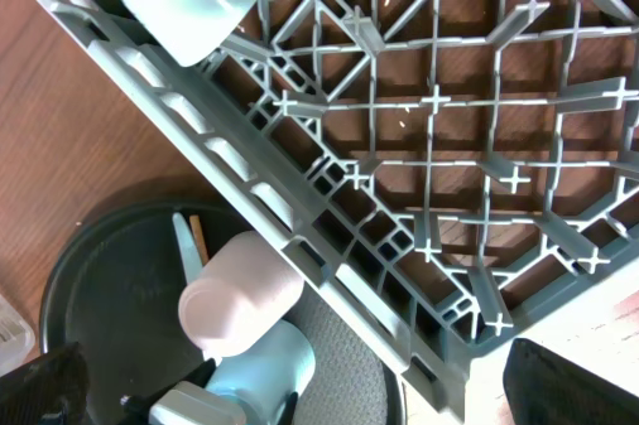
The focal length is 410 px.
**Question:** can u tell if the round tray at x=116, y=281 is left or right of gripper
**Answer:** left

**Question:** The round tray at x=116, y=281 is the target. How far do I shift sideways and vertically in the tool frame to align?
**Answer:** left: 6.8 in / down: 5.5 in

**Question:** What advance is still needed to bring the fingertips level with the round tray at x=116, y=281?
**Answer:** about 10.2 in

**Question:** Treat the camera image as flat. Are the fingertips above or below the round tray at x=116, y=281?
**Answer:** below

